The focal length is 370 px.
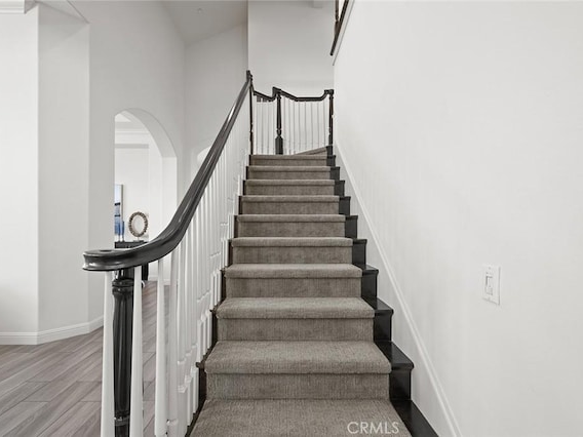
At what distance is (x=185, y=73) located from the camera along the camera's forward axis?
7.37 metres

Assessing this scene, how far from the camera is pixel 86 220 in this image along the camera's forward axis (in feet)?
12.5

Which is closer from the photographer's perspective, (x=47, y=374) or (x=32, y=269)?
(x=47, y=374)

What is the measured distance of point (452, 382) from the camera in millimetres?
1344

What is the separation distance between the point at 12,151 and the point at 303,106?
4.08 m

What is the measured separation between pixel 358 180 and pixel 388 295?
45.4 inches

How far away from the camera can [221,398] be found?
67.5 inches

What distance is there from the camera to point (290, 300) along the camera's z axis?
2.16 metres

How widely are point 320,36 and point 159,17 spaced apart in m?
2.67

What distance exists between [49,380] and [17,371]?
0.39 meters

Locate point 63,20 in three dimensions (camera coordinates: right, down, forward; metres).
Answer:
(-2.22, -1.94, 3.73)

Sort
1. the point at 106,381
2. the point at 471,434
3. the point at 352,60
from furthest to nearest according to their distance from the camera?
the point at 352,60
the point at 471,434
the point at 106,381

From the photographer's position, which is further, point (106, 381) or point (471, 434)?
point (471, 434)

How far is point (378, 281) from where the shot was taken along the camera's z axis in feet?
7.45

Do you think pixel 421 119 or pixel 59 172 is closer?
pixel 421 119

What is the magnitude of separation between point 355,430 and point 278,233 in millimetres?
1645

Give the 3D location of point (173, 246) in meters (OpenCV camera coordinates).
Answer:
(-0.40, 0.10, 1.30)

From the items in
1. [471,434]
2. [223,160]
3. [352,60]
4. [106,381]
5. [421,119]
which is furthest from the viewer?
[352,60]

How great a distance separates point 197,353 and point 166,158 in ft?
18.3

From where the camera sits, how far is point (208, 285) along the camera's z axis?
1.96m

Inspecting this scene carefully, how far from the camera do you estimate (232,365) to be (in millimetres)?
1693

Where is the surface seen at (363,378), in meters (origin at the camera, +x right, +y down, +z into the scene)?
(0.33, 0.74, 1.71)

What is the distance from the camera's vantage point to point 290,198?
313cm
